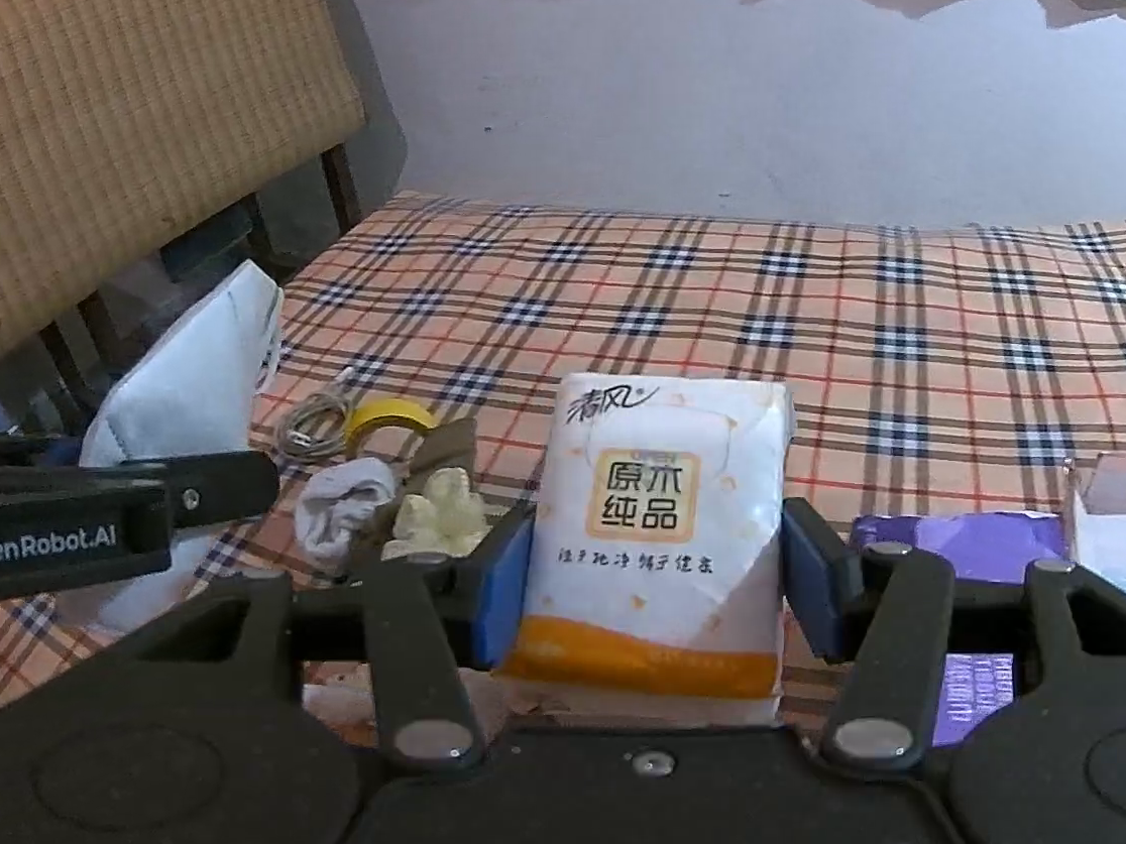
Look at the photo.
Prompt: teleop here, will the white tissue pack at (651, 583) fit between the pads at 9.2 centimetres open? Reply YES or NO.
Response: YES

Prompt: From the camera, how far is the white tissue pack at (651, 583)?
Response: 12.2 centimetres

